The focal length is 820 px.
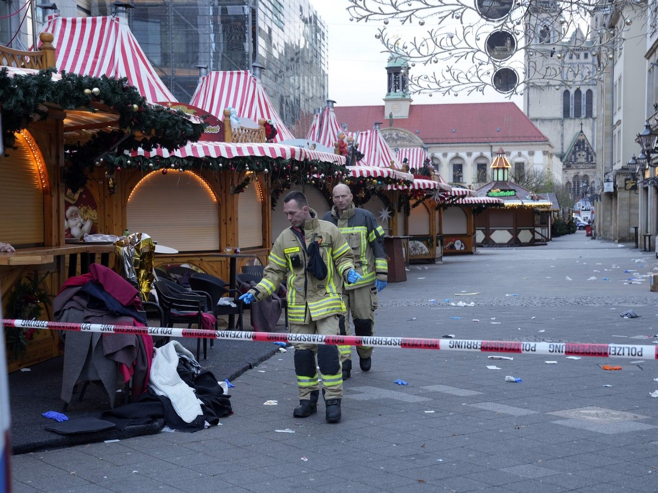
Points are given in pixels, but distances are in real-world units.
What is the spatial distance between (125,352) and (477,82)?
160 inches

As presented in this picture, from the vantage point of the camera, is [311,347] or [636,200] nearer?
[311,347]

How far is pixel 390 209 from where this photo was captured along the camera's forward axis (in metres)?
27.2

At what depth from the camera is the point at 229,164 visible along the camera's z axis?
45.4 ft

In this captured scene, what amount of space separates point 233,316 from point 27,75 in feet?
17.6

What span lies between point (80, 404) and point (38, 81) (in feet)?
8.64

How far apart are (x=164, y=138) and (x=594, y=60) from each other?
484cm

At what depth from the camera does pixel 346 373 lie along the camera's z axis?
7905mm

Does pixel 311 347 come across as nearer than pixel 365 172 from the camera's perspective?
Yes

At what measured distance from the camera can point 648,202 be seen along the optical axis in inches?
1436

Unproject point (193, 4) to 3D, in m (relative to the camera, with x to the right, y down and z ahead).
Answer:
(-5.37, -9.58, 32.60)

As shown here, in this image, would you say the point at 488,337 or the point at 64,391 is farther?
the point at 488,337

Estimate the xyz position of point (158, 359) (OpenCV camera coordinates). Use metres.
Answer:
(-1.41, 0.94, 6.84)

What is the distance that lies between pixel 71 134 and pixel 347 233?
13.5ft

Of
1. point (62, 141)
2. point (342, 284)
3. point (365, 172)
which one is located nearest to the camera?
point (342, 284)

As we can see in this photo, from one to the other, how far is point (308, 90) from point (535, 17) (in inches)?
1573

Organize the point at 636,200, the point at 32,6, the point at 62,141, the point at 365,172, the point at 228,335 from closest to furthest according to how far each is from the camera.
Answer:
the point at 228,335
the point at 62,141
the point at 32,6
the point at 365,172
the point at 636,200

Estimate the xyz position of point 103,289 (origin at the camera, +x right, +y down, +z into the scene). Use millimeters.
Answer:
(-1814, 350, 6639)

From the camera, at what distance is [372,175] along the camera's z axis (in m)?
21.6

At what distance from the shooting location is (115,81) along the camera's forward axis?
23.9 ft

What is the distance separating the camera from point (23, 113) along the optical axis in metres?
6.75

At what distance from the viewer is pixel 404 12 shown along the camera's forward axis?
24.5 feet

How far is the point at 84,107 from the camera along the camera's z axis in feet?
24.0
